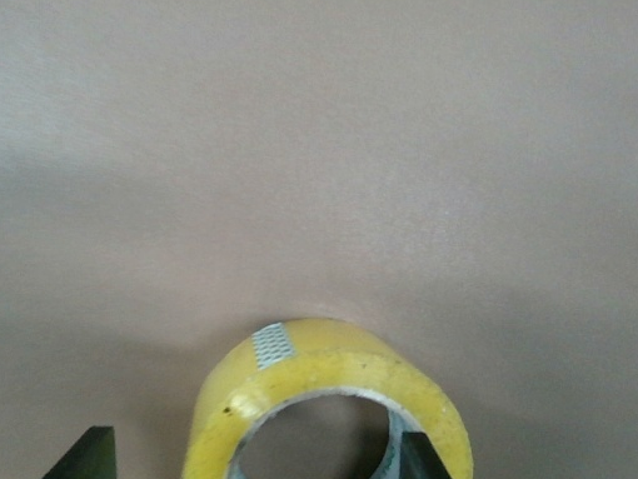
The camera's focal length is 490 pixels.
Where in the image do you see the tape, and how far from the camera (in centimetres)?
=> [260, 402], 17 cm
